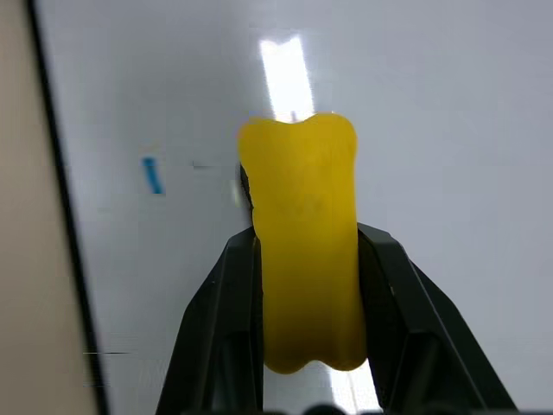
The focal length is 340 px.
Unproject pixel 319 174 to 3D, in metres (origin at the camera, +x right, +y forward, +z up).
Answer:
(0.012, 0.087, 0.008)

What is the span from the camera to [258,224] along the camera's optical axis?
0.283 ft

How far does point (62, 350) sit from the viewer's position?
11.5 centimetres

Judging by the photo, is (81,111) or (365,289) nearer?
(365,289)

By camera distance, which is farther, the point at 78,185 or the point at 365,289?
the point at 78,185

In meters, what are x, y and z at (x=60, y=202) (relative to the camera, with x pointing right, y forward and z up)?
(-0.072, 0.116, 0.001)

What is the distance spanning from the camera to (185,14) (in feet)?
0.392

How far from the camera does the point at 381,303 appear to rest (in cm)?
7.0

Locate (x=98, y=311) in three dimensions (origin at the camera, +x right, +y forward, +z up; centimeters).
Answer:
(-5.9, 11.6, -3.6)

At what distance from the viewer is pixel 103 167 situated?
0.382 feet

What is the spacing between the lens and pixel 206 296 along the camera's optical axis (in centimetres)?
6.9

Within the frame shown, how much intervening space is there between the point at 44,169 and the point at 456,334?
0.424 ft

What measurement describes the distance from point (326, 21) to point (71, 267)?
4.93 inches

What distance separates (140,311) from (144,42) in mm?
93

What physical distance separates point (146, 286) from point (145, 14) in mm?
95

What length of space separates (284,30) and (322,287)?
0.304 ft

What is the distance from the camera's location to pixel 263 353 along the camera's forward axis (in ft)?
0.259

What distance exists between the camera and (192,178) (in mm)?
118

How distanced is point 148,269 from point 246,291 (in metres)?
0.062

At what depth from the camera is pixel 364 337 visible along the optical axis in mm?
80
